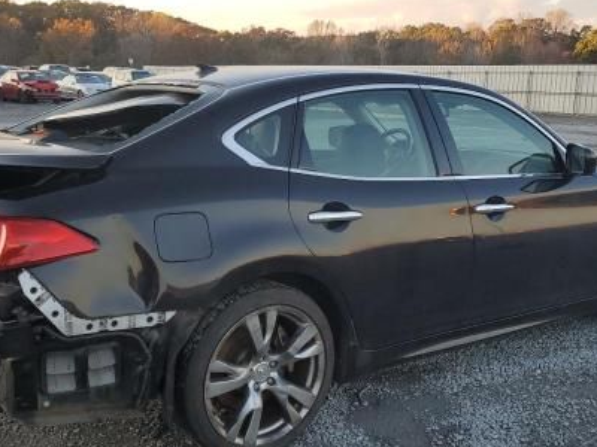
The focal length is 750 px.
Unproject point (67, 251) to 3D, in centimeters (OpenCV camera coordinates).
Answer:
(-83, 10, 270)

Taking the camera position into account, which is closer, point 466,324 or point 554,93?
point 466,324

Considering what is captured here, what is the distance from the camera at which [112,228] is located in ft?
9.08

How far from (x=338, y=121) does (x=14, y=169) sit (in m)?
1.52

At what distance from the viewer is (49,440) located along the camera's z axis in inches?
132

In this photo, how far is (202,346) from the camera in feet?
9.83

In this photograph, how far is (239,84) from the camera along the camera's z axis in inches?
136

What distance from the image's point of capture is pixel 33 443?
10.9ft

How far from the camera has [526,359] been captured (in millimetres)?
4397

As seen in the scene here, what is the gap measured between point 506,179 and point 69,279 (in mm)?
2395

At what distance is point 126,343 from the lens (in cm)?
283

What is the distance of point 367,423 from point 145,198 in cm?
158

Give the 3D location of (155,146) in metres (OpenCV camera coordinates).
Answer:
(-0.56, -0.30, 2.99)

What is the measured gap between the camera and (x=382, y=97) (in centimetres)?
375

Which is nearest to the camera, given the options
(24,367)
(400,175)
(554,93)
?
(24,367)

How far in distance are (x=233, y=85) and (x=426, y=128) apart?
1022 mm

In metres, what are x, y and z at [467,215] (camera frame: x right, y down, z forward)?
(0.85, -0.04, 3.76)

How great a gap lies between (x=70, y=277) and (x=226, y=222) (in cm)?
65

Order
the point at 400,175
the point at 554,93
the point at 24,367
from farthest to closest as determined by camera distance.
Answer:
the point at 554,93
the point at 400,175
the point at 24,367

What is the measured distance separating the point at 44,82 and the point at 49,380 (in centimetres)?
3427

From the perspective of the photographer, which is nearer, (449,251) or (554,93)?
(449,251)

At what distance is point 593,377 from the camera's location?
4153 millimetres

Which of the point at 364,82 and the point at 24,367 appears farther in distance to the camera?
the point at 364,82
